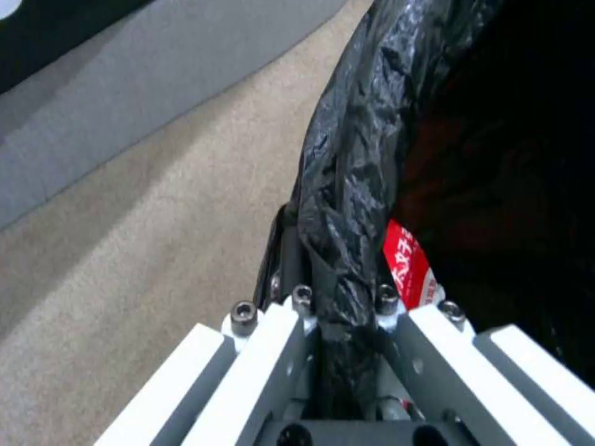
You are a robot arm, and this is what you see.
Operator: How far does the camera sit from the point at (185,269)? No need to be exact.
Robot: 47 cm
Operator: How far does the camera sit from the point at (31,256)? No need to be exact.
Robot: 44 cm
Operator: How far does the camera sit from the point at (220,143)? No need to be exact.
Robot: 58 cm
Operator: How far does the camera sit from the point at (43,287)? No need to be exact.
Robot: 43 cm
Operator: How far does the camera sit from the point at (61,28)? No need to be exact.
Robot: 32 cm
